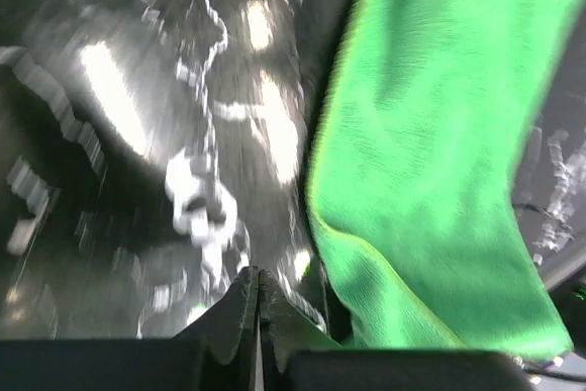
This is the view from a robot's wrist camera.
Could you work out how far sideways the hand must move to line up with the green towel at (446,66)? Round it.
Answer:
Close to 0.09 m to the right.
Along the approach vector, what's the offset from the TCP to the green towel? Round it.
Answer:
Roughly 0.09 m.
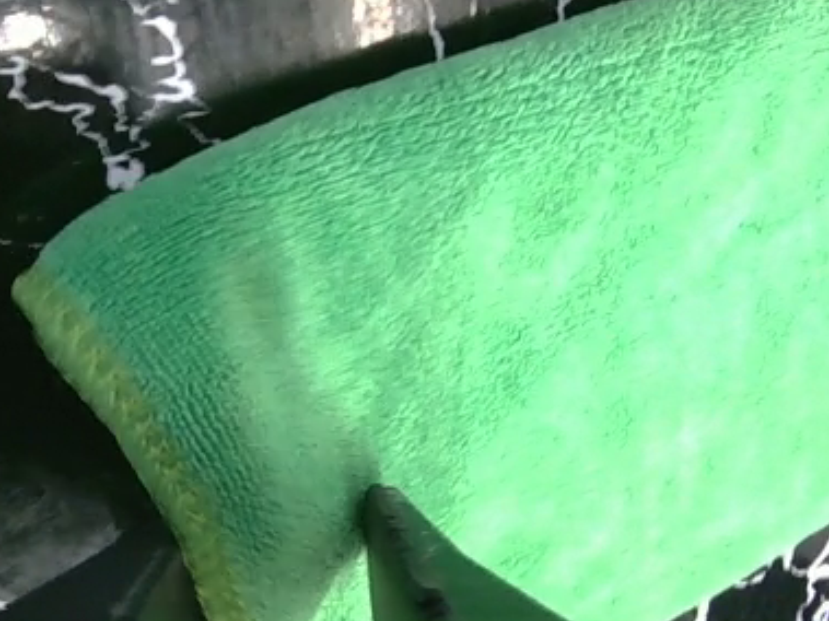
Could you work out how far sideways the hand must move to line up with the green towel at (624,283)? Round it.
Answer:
Close to 0.06 m to the right.
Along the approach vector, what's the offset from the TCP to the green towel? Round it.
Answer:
Roughly 0.03 m.
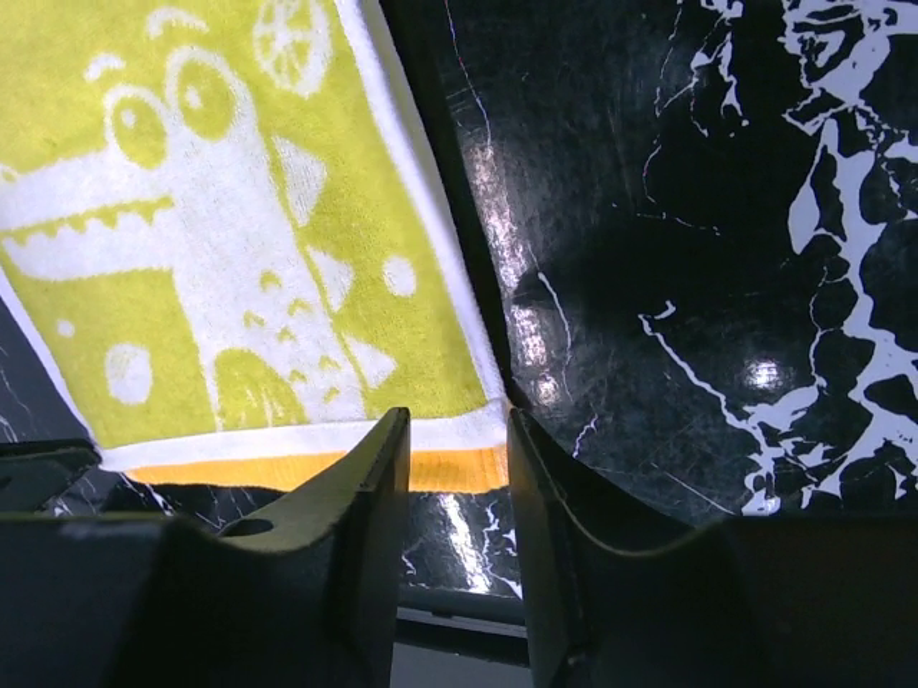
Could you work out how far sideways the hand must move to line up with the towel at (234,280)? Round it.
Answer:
Close to 0.08 m to the left.
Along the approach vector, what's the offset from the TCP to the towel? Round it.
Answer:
Roughly 0.07 m.
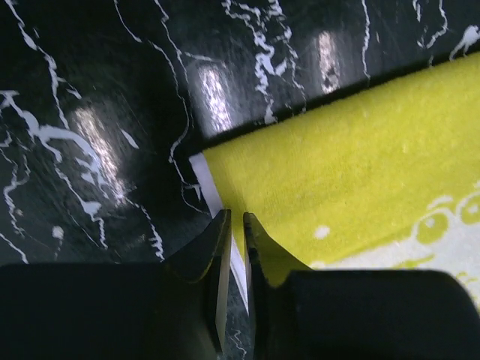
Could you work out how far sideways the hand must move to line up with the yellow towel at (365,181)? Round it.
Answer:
Close to 0.07 m to the right.
